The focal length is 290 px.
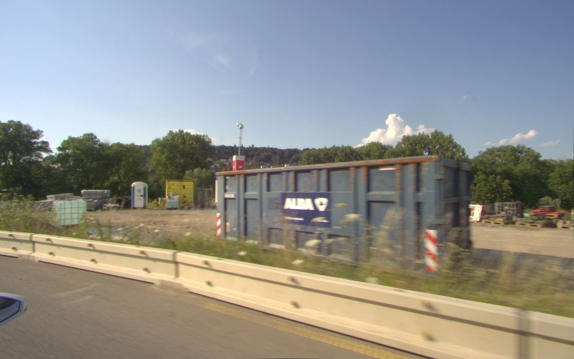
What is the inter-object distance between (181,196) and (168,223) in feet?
43.9

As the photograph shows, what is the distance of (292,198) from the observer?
23.7 feet

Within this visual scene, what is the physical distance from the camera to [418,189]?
5.25m

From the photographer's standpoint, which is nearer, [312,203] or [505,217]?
[312,203]

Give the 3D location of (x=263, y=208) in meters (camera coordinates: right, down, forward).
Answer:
(-0.64, 0.59, 7.89)

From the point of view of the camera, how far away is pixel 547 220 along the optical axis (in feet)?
51.6

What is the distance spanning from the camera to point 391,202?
5580mm

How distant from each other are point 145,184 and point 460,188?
25.9 meters

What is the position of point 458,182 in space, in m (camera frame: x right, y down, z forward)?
(3.40, -0.06, 5.85)

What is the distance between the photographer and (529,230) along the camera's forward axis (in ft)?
48.1

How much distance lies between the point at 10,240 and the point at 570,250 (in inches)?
589

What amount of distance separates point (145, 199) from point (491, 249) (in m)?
25.4

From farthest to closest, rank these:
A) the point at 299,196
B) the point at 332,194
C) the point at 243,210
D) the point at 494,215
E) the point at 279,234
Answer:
the point at 494,215 > the point at 243,210 > the point at 279,234 > the point at 299,196 > the point at 332,194

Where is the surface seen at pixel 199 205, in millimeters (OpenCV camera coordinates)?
(-8357, 1831, 27904)

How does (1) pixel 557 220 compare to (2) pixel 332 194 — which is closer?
(2) pixel 332 194

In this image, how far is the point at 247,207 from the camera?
333 inches

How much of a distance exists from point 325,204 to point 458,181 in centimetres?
270

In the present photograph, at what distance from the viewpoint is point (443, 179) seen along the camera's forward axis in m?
4.94

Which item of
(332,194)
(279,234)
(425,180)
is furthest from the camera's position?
(279,234)

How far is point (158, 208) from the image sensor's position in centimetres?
2712

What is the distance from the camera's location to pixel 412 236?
5307 millimetres

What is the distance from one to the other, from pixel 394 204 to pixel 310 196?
6.39ft

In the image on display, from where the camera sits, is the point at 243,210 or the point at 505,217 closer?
the point at 243,210
